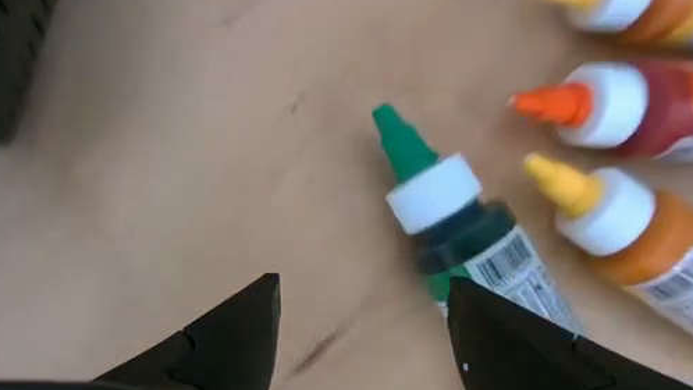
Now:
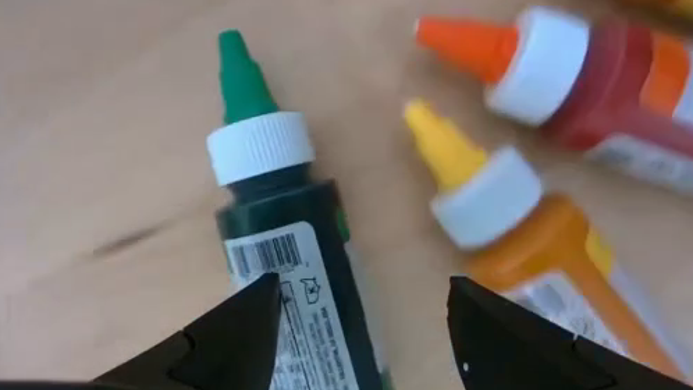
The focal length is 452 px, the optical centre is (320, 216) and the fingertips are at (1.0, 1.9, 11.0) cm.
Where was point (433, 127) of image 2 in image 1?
[555, 169]
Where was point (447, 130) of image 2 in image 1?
[565, 168]
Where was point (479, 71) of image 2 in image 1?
[566, 120]
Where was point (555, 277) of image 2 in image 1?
out of view
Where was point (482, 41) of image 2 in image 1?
[564, 98]
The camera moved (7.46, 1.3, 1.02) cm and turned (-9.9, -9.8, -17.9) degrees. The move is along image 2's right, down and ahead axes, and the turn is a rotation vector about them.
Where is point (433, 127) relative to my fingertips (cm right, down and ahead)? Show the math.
In image 1: (555, 169)
Lens distortion: small
With the camera's turn undone = (555, 169) rotated by (9.9, 9.8, 17.9) degrees = (686, 178)
Disparity in x = 686 - 433 = 253 px
Pixels from centre = 686 - 320 = 366 px
Depth = (focal length · move right - pixels from centre · move ahead) / disparity = (452 · 7.46 - 366 · 1.02) / 253 = (3371.92 - 373.32) / 253 = 2998.6 / 253 = 11.9 cm
Right of the camera = (x - centre x) · depth / focal length = (433 - 320) · 11.9 / 452 = 3.0 cm
Down from the camera = (y - centre y) · depth / focal length = (127 - 216) · 11.9 / 452 = -2.3 cm
From the fingertips = (right, down, depth) - fingertips = (3.0, -2.3, 11.9) - (1.0, 1.9, 11.0) = (2.0, -4.2, 0.9) cm
Between the fingers? no
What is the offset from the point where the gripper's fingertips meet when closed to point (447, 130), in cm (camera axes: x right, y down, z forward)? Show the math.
In image 1: (565, 168)
Lens distortion: small
With the camera's turn undone = (565, 168) rotated by (9.9, 9.8, 17.9) degrees = (699, 181)
Disparity in x = 699 - 447 = 252 px
Pixels from centre = 699 - 320 = 379 px
Depth = (focal length · move right - pixels from centre · move ahead) / disparity = (452 · 7.46 - 379 · 1.02) / 252 = (3371.92 - 386.58) / 252 = 2985.34 / 252 = 11.8 cm
Right of the camera = (x - centre x) · depth / focal length = (447 - 320) · 11.8 / 452 = 3.3 cm
Down from the camera = (y - centre y) · depth / focal length = (130 - 216) · 11.8 / 452 = -2.2 cm
From the fingertips = (right, down, depth) - fingertips = (3.3, -2.2, 11.8) - (1.0, 1.9, 11.0) = (2.3, -4.1, 0.8) cm
Between the fingers? no
